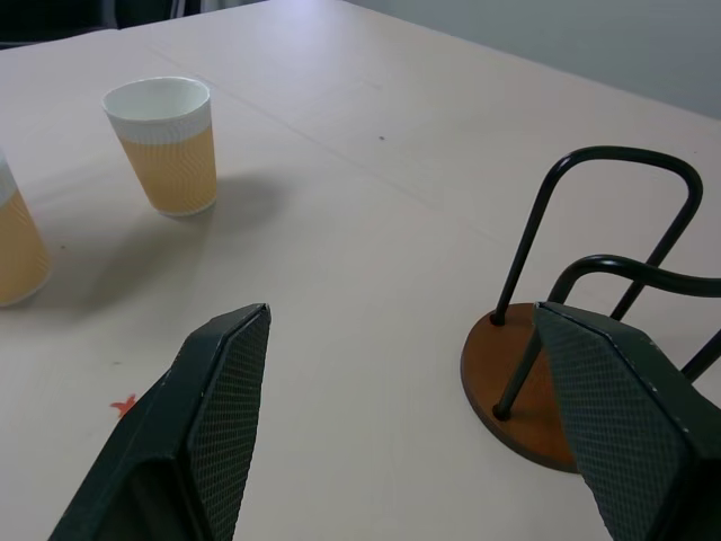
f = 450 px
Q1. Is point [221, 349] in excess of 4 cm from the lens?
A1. Yes.

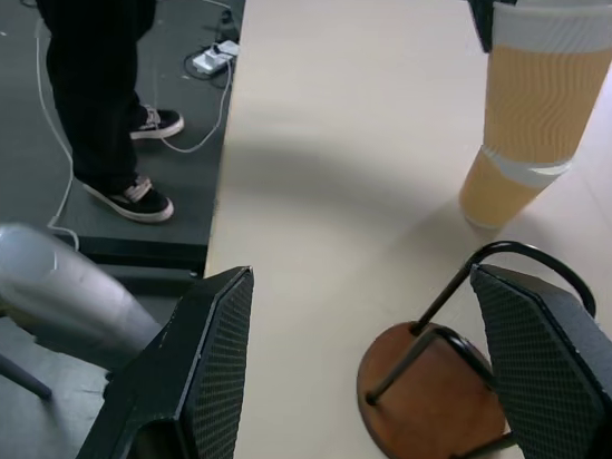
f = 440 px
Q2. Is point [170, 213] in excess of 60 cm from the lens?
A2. Yes.

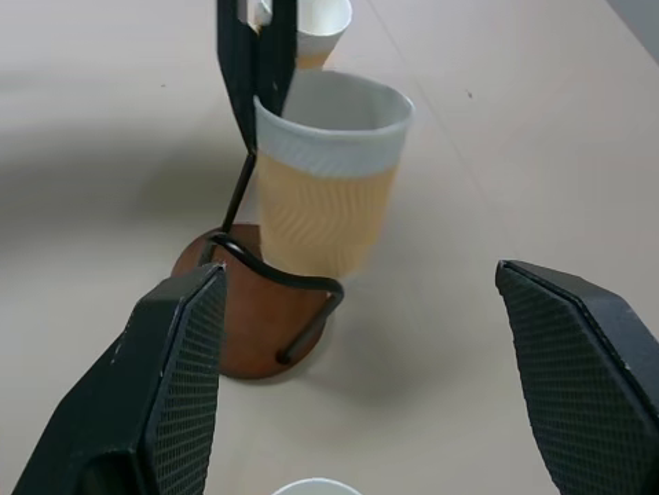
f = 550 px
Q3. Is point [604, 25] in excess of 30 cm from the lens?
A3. Yes.

